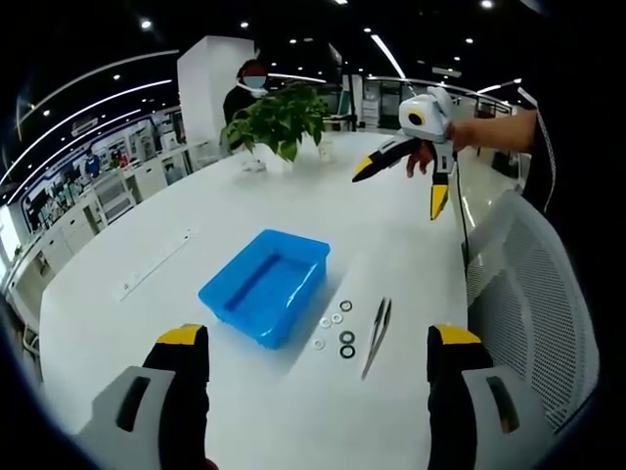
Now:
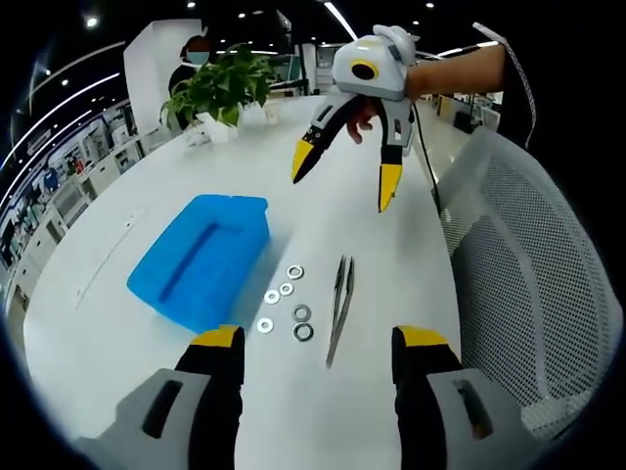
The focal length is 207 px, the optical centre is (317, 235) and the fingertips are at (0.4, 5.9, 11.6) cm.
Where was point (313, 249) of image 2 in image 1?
[361, 287]
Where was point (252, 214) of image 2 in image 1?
[315, 256]
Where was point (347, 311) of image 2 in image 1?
[382, 340]
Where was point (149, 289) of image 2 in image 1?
[217, 301]
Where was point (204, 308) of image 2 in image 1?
[270, 325]
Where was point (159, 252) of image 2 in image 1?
[230, 272]
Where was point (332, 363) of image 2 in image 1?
[366, 377]
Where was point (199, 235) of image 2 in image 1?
[262, 262]
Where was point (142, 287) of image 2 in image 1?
[212, 299]
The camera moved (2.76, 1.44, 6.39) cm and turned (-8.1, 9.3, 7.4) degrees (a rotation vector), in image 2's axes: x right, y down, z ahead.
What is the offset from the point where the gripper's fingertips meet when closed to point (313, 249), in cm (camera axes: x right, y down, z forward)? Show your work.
Match in image 1: (361, 287)
Lens distortion: too large to triangulate
Estimated depth ≈ 24.8 cm
Right of the camera = (x - centre x) · depth / focal length = (313 - 317) · 24.8 / 207 = -0.5 cm
Down from the camera = (y - centre y) · depth / focal length = (249 - 235) · 24.8 / 207 = 1.7 cm
From the fingertips = (right, down, depth) - fingertips = (-0.5, 1.7, 24.8) - (0.4, 5.9, 11.6) = (-0.9, -4.2, 13.2) cm
Would closing now pinch that exact spot? no
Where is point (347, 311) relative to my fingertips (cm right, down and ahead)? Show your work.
Match in image 1: (382, 340)
Lens distortion: too large to triangulate
Estimated depth ≈ 18.8 cm
Right of the camera ≈ 2.9 cm
Down from the camera ≈ 7.3 cm
From the fingertips = (right, down, depth) - fingertips = (2.9, 7.3, 18.8) - (0.4, 5.9, 11.6) = (2.5, 1.4, 7.2) cm
Would closing now pinch that exact spot? no
